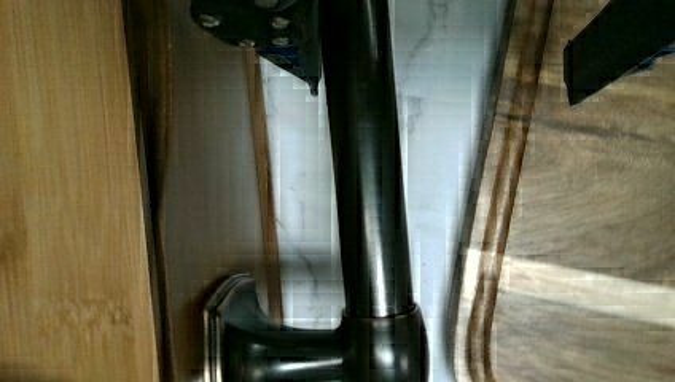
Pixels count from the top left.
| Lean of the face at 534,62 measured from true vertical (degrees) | 87 |
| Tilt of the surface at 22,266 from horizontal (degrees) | 1 |
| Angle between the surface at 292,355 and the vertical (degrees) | 66 |
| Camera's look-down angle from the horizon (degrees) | 83 |
